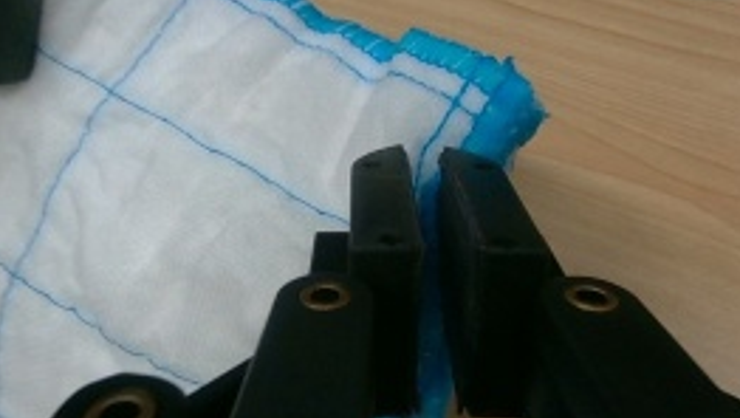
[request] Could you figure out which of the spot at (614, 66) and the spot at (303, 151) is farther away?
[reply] the spot at (614, 66)
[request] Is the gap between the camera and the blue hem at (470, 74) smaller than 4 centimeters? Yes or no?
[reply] no
